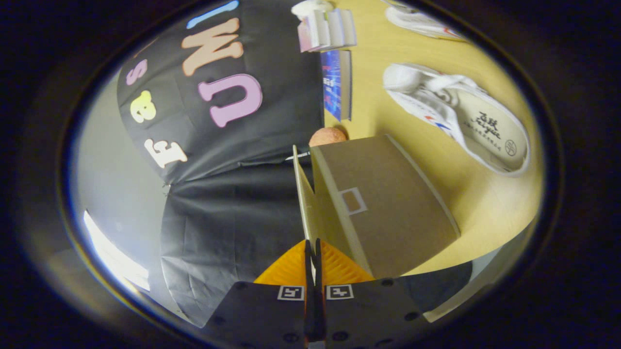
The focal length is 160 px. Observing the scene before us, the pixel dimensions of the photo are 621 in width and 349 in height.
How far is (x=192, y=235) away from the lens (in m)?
0.70

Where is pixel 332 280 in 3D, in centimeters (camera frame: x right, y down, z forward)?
(1.1, 7.2, 8.0)

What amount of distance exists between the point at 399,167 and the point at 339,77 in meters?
0.33

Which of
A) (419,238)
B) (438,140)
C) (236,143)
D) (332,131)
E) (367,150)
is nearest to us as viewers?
(419,238)

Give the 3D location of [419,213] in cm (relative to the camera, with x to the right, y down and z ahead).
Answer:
(14.1, 5.1, 17.7)

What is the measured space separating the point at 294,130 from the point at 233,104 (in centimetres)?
39.7

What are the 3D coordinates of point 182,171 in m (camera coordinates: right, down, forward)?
(-0.977, -0.080, 0.880)

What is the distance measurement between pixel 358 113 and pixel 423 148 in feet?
0.81

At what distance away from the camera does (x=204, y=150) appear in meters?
0.82

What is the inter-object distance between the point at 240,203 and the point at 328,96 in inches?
30.16

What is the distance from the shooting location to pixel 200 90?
20.40 inches

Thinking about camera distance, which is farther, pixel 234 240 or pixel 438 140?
pixel 234 240

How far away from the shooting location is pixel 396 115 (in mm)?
257

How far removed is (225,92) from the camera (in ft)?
1.94

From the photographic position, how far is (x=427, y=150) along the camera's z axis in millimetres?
210

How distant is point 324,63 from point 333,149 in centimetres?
41.9

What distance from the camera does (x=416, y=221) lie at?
0.560ft

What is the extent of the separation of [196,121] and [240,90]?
0.33 meters

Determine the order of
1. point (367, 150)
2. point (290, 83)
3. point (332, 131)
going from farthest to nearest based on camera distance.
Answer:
1. point (290, 83)
2. point (332, 131)
3. point (367, 150)

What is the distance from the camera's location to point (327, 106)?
1.773 feet

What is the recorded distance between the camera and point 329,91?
45.8 cm

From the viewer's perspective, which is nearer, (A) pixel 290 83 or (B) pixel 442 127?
(B) pixel 442 127
